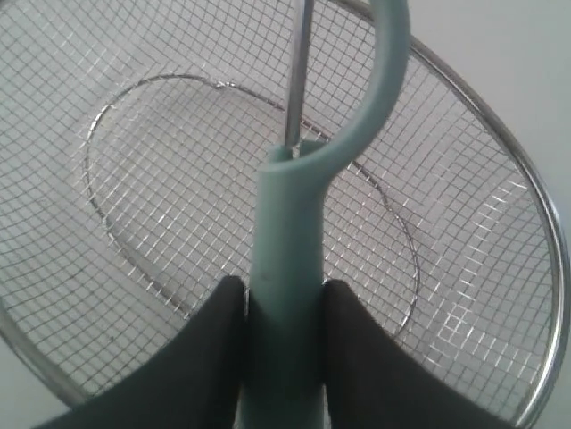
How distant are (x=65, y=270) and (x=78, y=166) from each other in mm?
58

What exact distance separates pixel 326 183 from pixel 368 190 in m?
0.142

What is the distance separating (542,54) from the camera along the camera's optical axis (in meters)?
0.272

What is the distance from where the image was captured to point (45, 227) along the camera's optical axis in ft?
0.794

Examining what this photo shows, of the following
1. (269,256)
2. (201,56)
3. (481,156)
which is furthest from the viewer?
(201,56)

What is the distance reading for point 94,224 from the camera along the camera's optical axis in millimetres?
243

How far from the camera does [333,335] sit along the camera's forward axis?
0.094 metres

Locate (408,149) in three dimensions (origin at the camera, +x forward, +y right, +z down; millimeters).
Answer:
(236, 67, -24)

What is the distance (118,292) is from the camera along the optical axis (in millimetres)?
235

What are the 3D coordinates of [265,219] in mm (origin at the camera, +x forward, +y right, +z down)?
(107, -5, 6)

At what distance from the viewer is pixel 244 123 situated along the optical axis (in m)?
0.260

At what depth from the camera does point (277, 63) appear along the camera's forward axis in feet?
0.823

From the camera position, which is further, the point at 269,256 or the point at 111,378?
the point at 111,378

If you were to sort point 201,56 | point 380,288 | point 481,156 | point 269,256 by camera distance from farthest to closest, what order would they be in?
point 201,56 > point 380,288 > point 481,156 > point 269,256

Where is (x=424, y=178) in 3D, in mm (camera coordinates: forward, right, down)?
(235, 75, -9)

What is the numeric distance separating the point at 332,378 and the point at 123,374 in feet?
0.560

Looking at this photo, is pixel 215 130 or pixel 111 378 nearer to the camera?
pixel 111 378

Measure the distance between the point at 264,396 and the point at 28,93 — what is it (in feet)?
0.729

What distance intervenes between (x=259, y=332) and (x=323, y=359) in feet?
0.053

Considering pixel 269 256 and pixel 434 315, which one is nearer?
pixel 269 256

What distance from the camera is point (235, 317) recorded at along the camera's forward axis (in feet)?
0.335

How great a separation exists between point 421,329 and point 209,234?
0.123 metres

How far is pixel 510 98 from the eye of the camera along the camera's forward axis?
26.5 centimetres
